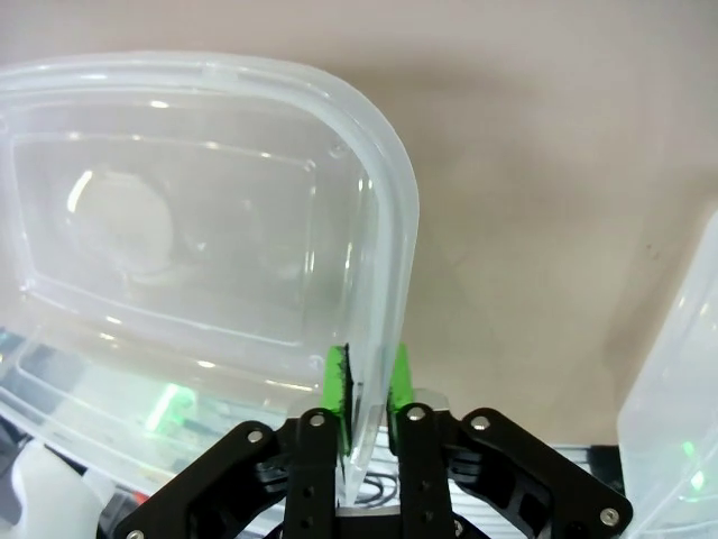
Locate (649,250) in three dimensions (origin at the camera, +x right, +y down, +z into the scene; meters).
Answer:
(0.150, -0.014, 0.174)

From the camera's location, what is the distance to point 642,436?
0.23 metres

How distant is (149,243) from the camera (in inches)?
8.12

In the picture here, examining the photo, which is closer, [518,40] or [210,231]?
[518,40]

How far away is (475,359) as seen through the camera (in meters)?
0.22

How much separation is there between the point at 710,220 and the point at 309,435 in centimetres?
22.1

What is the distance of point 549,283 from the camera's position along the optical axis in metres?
0.19

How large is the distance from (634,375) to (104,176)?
1.101 feet

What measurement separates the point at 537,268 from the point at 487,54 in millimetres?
105

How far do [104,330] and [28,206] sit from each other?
4.14 inches

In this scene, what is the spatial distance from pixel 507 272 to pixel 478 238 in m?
0.02

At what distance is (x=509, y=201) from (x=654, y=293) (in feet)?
0.34

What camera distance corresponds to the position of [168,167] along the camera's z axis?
18.2cm

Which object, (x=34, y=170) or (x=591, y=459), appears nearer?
(x=34, y=170)

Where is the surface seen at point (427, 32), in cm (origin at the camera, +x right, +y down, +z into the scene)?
(2.8, -10.2, 14.7)

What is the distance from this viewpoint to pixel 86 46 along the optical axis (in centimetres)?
16.5

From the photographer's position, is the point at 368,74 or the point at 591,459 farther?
the point at 591,459

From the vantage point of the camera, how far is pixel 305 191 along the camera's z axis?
0.18m

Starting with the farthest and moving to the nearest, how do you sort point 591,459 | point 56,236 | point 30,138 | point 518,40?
point 591,459, point 56,236, point 30,138, point 518,40

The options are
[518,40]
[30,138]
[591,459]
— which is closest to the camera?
[518,40]

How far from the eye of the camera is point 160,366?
9.75 inches

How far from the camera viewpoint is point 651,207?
0.534 feet

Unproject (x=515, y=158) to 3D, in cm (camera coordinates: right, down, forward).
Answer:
(6.9, -5.3, 16.7)
